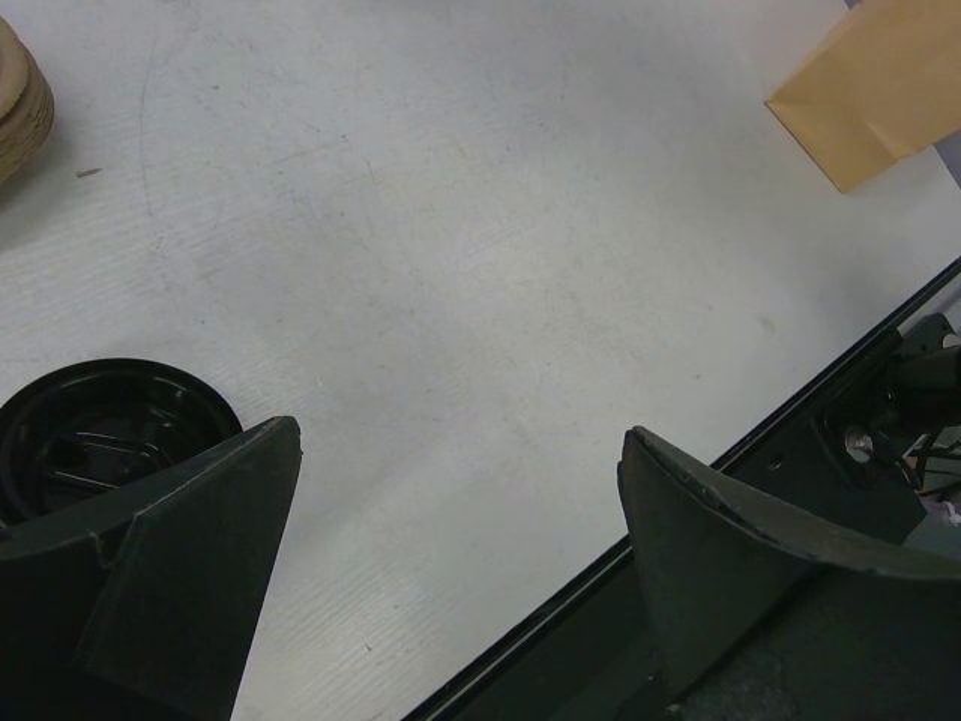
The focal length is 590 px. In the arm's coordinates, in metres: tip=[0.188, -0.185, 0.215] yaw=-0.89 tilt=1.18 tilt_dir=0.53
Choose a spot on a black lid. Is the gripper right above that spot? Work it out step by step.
Black lid: at (95, 427)
Where the gripper would land: (346, 485)
Offset right in the image ≈ -0.114 m
Offset up in the image ≈ 0.015 m
Image right, in the arm's axes = (cos(yaw), sin(yaw)) = (cos(-0.89), sin(-0.89)) = (0.629, -0.777)
Image up, in the arm's axes = (-sin(yaw), cos(yaw)) = (0.777, 0.629)
Move = offset right × image right + offset up × image up = -0.114 × (0.629, -0.777) + 0.015 × (0.777, 0.629) = (-0.060, 0.098) m
New position = tip + move = (0.188, -0.185) + (-0.060, 0.098) = (0.128, -0.087) m
Distance to move = √((-0.060)² + 0.098²) = 0.115 m
Lined up (within 0.02 m)? 0.115 ≥ 0.02, so no
